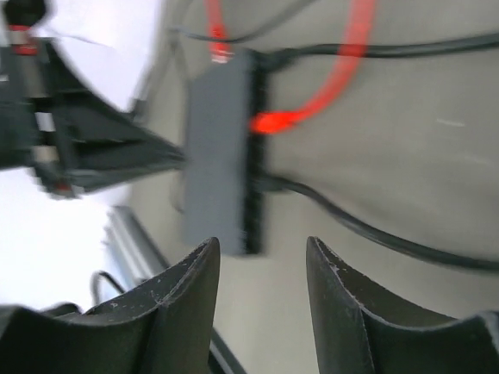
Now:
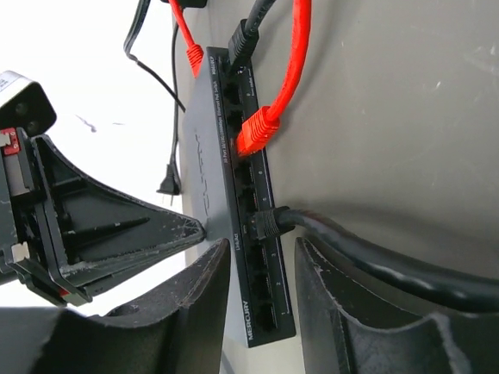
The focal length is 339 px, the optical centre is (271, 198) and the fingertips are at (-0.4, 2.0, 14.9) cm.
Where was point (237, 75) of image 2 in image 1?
[266, 78]
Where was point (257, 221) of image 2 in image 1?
[262, 182]
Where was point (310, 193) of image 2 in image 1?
[306, 173]
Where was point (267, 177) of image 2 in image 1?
[270, 152]
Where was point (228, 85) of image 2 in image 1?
[256, 82]
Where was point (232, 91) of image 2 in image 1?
[256, 87]
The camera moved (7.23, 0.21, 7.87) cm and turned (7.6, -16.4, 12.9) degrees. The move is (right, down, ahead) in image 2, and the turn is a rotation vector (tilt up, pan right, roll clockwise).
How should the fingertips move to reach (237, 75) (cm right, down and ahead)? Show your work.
Match in image 1: (266, 78)
Lens distortion: small
Corrected for the turn = (266, 78) rotated by (-7.6, 16.4, -12.9) degrees = (341, 117)
Shift in x = 341 - 237 = 104 px
Pixels from centre = 341 - 271 = 70 px
Depth = (focal length * move right - pixels from centre * move ahead) / shift = (339 * 7.23 - 70 * 7.87) / 104 = (2450.97 - 550.9) / 104 = 1900.07 / 104 = 18.3 cm
Right of the camera = (x - centre x) * depth / focal length = (237 - 271) * 18.3 / 339 = -1.8 cm
Down from the camera = (y - centre y) * depth / focal length = (75 - 198) * 18.3 / 339 = -6.6 cm
From the fingertips = (right, down, depth) - fingertips = (-1.8, -6.6, 18.3) - (-0.4, 2.0, 14.9) = (-1.4, -8.6, 3.4) cm
Between the fingers? no
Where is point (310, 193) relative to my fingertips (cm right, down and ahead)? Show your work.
Match in image 1: (306, 173)
Lens distortion: small
Corrected for the turn = (306, 173) rotated by (-7.6, 16.4, -12.9) degrees = (407, 199)
Shift in x = 407 - 310 = 97 px
Pixels from centre = 407 - 271 = 136 px
Depth = (focal length * move right - pixels from centre * move ahead) / shift = (339 * 7.23 - 136 * 7.87) / 97 = (2450.97 - 1070.32) / 97 = 1380.65 / 97 = 14.2 cm
Right of the camera = (x - centre x) * depth / focal length = (310 - 271) * 14.2 / 339 = 1.6 cm
Down from the camera = (y - centre y) * depth / focal length = (193 - 198) * 14.2 / 339 = -0.2 cm
From the fingertips = (right, down, depth) - fingertips = (1.6, -0.2, 14.2) - (-0.4, 2.0, 14.9) = (2.0, -2.2, -0.7) cm
Between the fingers? no
